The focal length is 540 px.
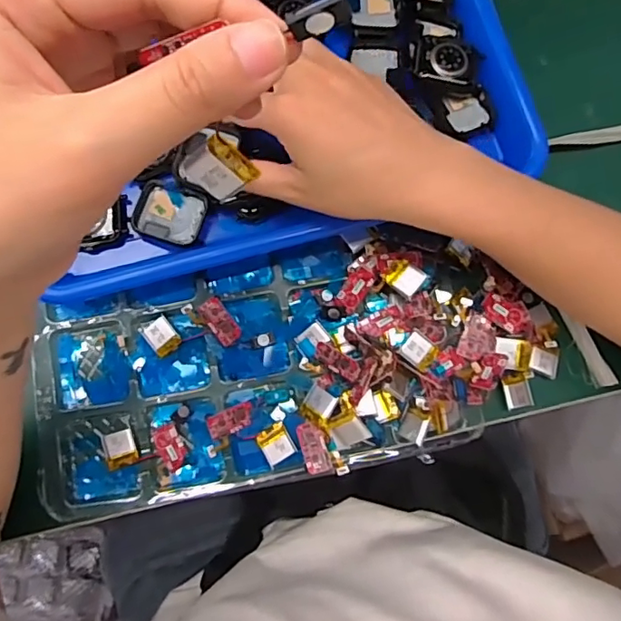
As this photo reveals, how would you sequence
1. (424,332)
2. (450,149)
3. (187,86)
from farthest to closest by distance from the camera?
(424,332) > (450,149) > (187,86)

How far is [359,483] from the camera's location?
44.8cm

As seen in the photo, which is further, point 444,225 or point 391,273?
point 391,273

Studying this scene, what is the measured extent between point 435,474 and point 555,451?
31.3cm

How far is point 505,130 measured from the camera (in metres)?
0.347

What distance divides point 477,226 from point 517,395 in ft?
0.414

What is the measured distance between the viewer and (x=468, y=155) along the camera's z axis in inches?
10.96

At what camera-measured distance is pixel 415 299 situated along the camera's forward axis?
32.8 centimetres

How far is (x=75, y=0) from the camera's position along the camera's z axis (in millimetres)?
117

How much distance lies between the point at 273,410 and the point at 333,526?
4.32 inches

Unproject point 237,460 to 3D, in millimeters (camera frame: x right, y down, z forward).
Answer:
(-45, 89, 328)

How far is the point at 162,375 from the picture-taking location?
0.329 m

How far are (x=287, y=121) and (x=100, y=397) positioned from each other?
201 millimetres

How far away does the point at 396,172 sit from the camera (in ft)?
0.874

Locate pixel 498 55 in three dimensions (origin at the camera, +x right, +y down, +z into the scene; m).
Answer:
(0.119, -0.163, 0.342)

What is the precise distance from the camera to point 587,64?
1.449ft

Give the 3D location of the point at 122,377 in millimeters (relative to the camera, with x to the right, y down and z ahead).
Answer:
(-116, 40, 328)

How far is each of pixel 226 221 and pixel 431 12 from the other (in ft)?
0.662

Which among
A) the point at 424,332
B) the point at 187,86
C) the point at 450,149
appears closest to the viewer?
the point at 187,86

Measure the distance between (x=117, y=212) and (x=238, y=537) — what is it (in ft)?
1.030

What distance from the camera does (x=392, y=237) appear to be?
345 millimetres

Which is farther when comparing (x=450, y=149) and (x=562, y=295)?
(x=562, y=295)

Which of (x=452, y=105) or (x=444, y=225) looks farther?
(x=452, y=105)
